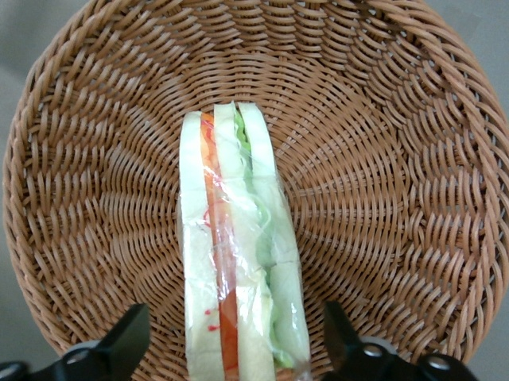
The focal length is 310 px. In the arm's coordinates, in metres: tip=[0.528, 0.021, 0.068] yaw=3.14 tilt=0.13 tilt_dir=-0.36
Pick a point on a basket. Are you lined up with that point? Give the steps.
Basket: at (378, 105)
Going straight down, the gripper lands at: (234, 293)
Offset right in the image: about 0.086 m
Offset up in the image: about 0.104 m
Image right, in the arm's axes = (cos(yaw), sin(yaw)) = (cos(3.14), sin(3.14)) = (-1.000, 0.002)
Image up, in the arm's axes = (-sin(yaw), cos(yaw)) = (-0.002, -1.000)
Move = offset right * image right + offset up * image up = 0.086 * (-1.000, 0.002) + 0.104 * (-0.002, -1.000) = (-0.086, -0.104) m
New position = tip + move = (0.528, 0.021) + (-0.086, -0.104) = (0.442, -0.083) m
Length of the move = sqrt((-0.086)^2 + (-0.104)^2) = 0.135 m
Lined up (within 0.02 m)? 0.135 >= 0.02, so no
